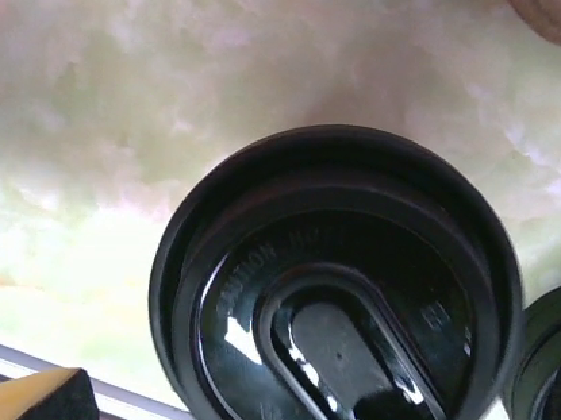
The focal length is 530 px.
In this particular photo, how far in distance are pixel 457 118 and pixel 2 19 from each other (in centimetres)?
19.9

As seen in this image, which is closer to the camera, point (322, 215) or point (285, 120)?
point (322, 215)

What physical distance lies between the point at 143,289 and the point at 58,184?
0.062 metres

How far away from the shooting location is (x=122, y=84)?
0.229m

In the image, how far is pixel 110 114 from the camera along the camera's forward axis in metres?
0.233

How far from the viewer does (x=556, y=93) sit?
20.8 centimetres

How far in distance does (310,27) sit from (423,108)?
5.8cm

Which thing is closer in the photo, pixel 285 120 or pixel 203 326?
pixel 203 326

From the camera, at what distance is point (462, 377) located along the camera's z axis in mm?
112

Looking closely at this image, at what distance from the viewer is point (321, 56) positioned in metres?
0.216

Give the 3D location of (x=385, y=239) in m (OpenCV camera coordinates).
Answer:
(0.021, 0.006, 0.106)

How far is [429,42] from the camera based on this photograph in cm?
21.0

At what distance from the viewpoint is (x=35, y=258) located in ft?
0.838

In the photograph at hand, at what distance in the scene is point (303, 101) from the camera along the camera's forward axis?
22.2 centimetres

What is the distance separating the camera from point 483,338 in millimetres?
109

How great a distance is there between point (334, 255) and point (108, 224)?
16.4 cm

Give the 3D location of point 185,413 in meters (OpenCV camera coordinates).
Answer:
(-0.046, 0.100, 0.267)

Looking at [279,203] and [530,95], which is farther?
[530,95]

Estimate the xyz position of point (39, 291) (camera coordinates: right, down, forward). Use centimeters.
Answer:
(-11.4, 3.8, 25.9)

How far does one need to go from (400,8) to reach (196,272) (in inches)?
5.90

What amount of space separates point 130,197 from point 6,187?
59 mm
